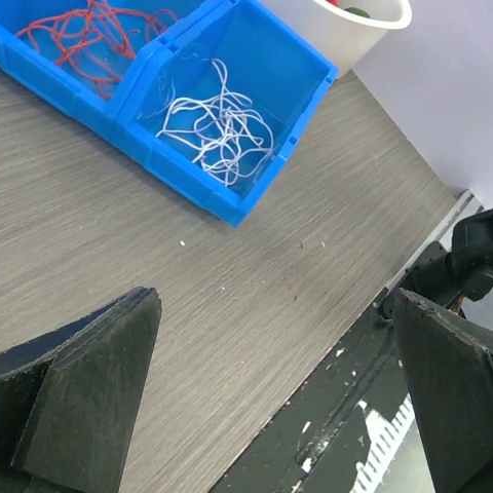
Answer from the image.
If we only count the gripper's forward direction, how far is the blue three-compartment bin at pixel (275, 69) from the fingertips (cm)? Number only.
43.0
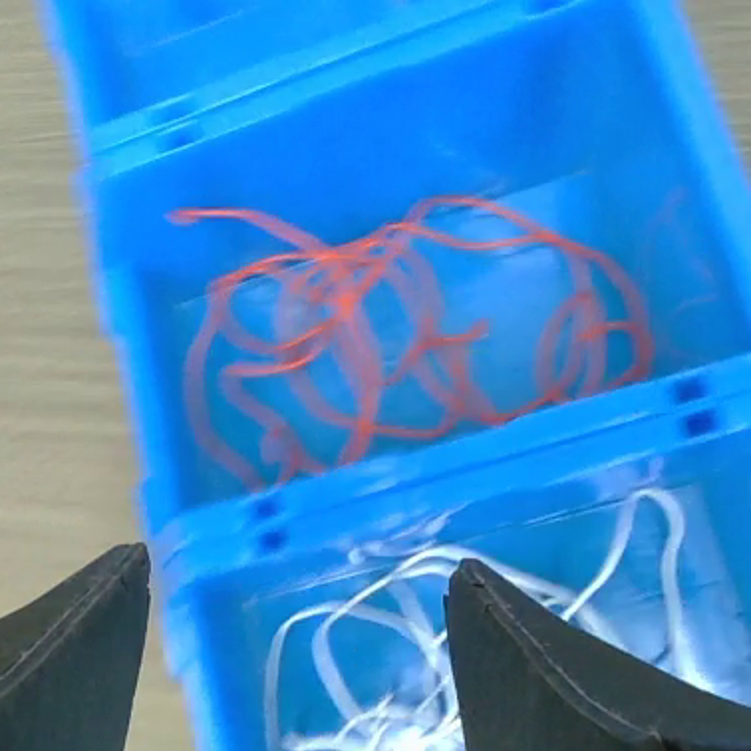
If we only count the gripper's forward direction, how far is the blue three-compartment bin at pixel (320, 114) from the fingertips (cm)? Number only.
20.1
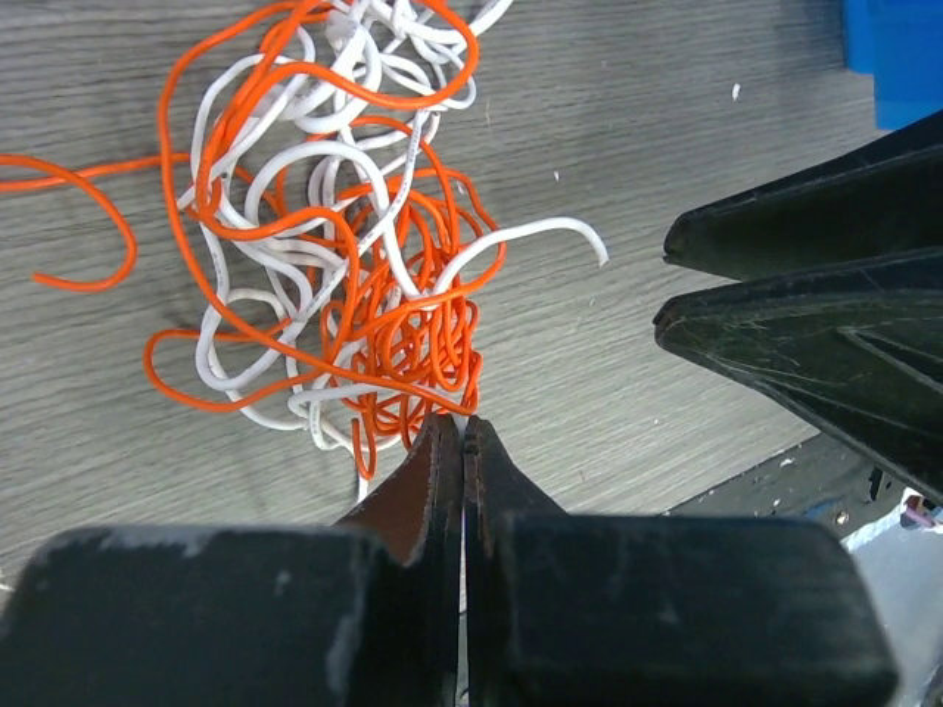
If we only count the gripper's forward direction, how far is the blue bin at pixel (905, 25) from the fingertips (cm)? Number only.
11.6
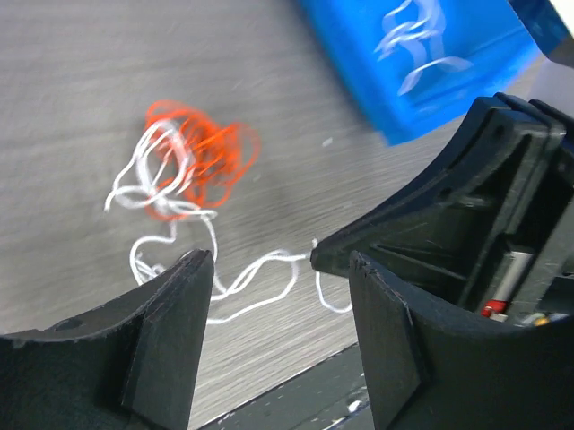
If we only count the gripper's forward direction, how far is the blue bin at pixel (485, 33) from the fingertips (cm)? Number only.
34.5
